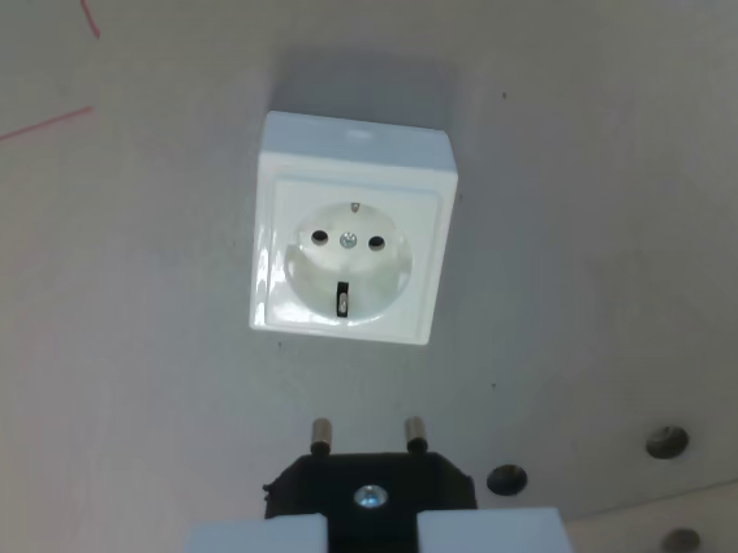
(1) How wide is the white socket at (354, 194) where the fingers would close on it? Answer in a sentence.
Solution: A grasp on the white socket at (354, 194) requires a jaw opening of about 5.9 centimetres.
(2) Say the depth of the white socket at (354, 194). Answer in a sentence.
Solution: The white socket at (354, 194) has a depth from the camera of 23.5 centimetres.
